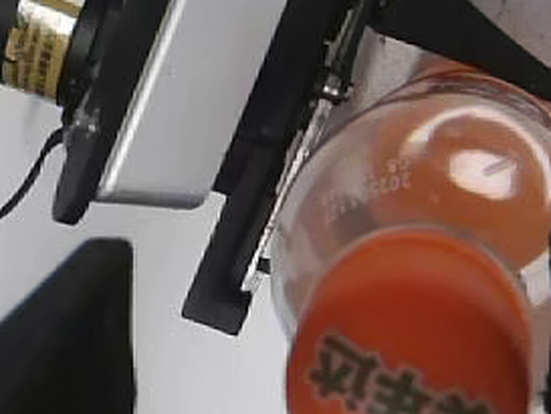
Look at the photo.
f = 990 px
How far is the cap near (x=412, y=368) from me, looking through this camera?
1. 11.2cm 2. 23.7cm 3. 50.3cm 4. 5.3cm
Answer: 1
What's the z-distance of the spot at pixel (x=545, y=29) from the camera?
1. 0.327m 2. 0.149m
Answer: 1
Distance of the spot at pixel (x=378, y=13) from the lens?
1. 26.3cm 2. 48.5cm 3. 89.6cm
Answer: 1
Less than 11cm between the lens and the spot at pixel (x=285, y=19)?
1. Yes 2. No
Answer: 2
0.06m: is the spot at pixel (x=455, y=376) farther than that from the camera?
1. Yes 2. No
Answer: 1
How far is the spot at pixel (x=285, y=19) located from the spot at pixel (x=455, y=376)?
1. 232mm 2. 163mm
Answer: 2
